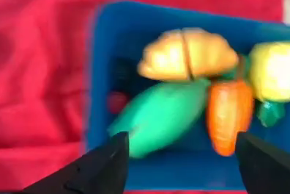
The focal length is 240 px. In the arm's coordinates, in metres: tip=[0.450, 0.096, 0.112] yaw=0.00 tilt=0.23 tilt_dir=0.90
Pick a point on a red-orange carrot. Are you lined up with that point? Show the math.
Red-orange carrot: at (229, 111)
Going straight down, the gripper lands at: (165, 111)
Gap right in the image ≈ 0.052 m
Gap up in the image ≈ -0.002 m
Image right, in the arm's axes = (cos(yaw), sin(yaw)) = (cos(0.00), sin(0.00)) = (1.000, 0.000)
Image up, in the arm's axes = (-sin(yaw), cos(yaw)) = (0.000, 1.000)
Move = gap right * image right + gap up * image up = 0.052 * (1.000, 0.000) + (-0.002) * (0.000, 1.000) = (0.052, -0.002) m
New position = tip + move = (0.450, 0.096) + (0.052, -0.002) = (0.502, 0.094) m
Distance to move = sqrt(0.052^2 + (-0.002)^2) = 0.052 m
Lined up (within 0.02 m)? 0.052 >= 0.02, so no
